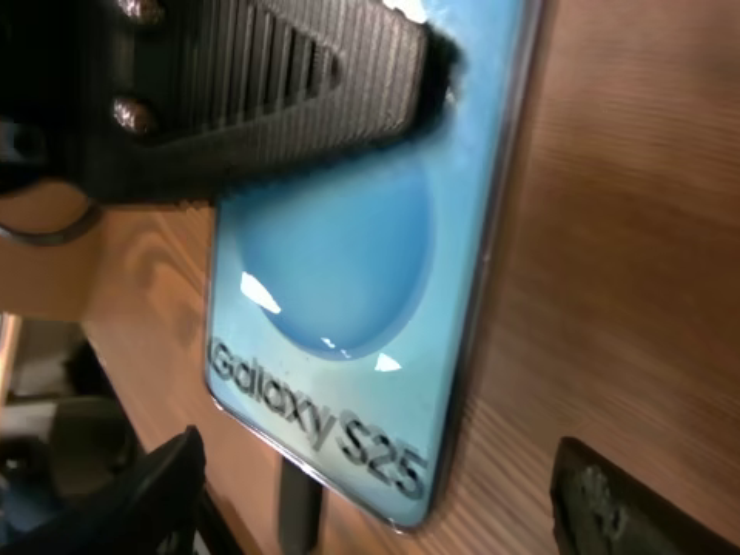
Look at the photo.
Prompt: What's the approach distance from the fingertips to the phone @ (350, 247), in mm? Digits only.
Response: 12

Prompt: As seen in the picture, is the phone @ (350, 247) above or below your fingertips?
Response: above

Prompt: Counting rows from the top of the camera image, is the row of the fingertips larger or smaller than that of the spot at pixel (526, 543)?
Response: smaller

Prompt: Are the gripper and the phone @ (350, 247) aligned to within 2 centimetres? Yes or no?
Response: no

